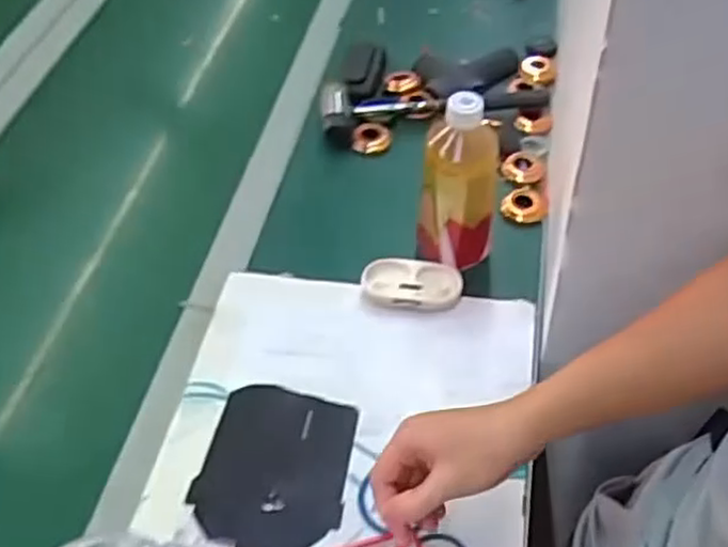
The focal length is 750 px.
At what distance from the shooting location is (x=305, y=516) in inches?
23.64

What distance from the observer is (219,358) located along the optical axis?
70.2 centimetres

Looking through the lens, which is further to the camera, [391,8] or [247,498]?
[391,8]

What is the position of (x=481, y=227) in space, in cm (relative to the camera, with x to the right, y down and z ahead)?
(11.9, -4.6, 74.5)

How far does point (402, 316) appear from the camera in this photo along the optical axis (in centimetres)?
71.7

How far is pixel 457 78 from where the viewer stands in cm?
96.3

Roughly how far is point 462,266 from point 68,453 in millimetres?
682

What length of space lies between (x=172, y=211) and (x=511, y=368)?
1.115 meters

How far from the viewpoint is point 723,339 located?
0.441 meters

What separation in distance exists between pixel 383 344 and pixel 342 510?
0.534 feet

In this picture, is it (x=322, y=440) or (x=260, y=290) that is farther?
(x=260, y=290)

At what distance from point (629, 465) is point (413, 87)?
513mm

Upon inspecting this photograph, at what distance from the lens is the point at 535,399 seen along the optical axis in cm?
48.8

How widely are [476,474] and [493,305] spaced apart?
262mm

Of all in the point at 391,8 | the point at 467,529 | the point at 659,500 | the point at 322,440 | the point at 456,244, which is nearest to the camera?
the point at 659,500

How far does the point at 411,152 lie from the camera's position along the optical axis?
89.7cm

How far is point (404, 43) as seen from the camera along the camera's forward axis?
1037mm

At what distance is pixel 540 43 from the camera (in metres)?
1.000

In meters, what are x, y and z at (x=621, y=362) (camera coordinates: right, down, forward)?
(0.166, 0.057, 0.465)

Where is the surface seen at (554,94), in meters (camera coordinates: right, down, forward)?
(0.239, -0.223, 0.926)

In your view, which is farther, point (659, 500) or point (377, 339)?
point (377, 339)

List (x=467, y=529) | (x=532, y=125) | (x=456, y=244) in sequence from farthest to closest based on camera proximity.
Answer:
1. (x=532, y=125)
2. (x=456, y=244)
3. (x=467, y=529)

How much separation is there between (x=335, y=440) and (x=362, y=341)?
10.2cm
